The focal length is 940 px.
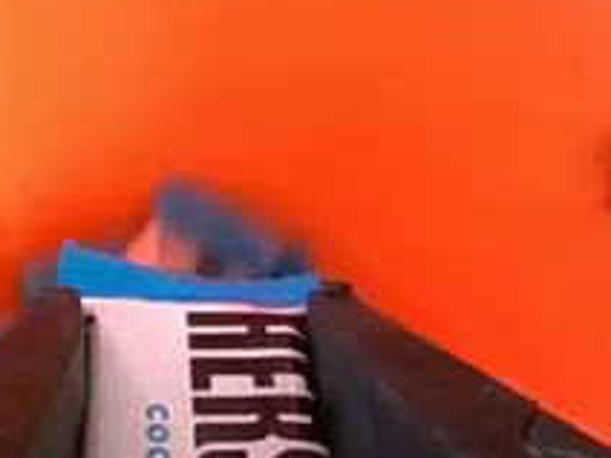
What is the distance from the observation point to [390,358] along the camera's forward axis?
90 millimetres

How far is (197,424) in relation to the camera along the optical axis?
87mm

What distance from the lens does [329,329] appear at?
96mm

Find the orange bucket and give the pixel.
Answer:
[338,73]

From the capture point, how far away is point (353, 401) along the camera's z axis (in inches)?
3.51

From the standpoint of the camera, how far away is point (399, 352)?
9.1cm

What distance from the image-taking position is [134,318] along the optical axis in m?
0.09

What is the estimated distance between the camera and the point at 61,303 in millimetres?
100
